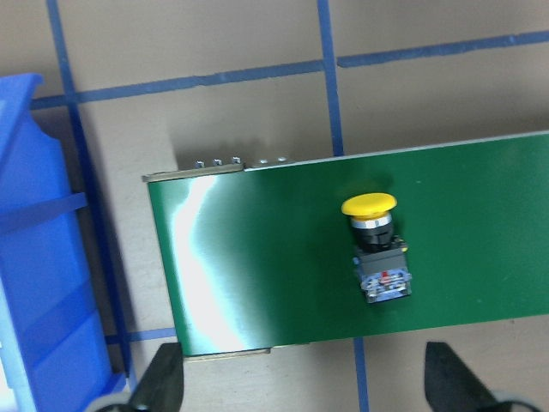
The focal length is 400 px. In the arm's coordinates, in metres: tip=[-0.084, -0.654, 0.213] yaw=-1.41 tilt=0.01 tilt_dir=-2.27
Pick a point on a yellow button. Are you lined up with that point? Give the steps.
Yellow button: pixel (377, 251)
Going straight down, the gripper lands at: (291, 253)
Error right in the image ≈ 0.065 m
Error up in the image ≈ 0.005 m
Image right, in the arm's axes = (cos(yaw), sin(yaw)) = (cos(-1.41), sin(-1.41)) = (0.160, -0.987)
Image up, in the arm's axes = (-sin(yaw), cos(yaw)) = (0.987, 0.160)
Move = error right × image right + error up × image up = 0.065 × (0.160, -0.987) + 0.005 × (0.987, 0.160) = (0.015, -0.063) m
New position = tip + move = (-0.084, -0.654) + (0.015, -0.063) = (-0.069, -0.717) m
Length of the move = √(0.015² + (-0.063)²) = 0.065 m
Lined up (within 0.02 m)? 0.065 ≥ 0.02, so no
